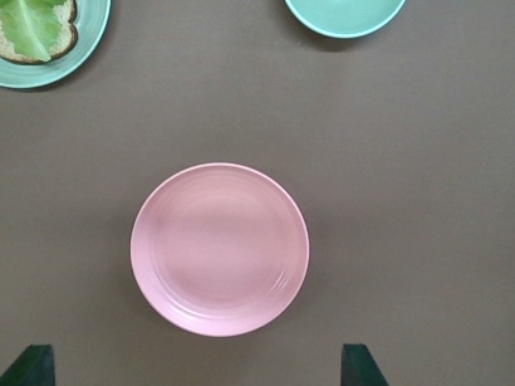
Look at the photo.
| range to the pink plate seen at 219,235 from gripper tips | 395 millimeters |
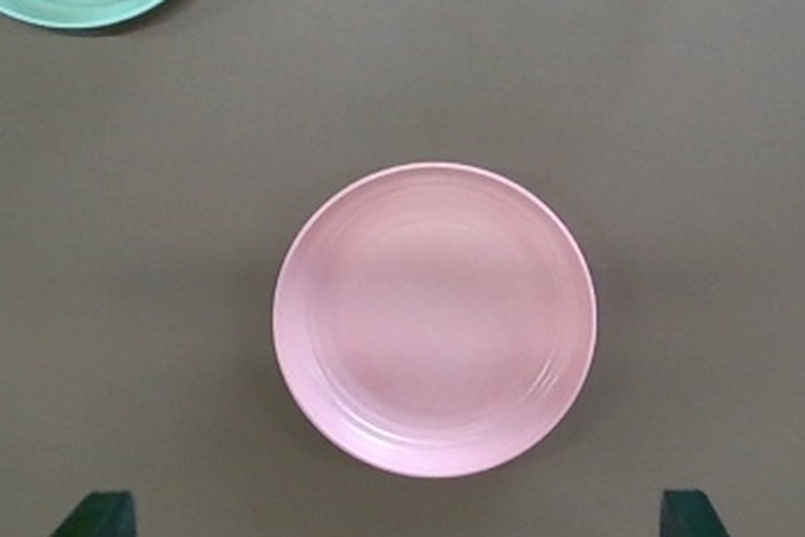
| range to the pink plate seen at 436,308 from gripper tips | 400 millimeters |
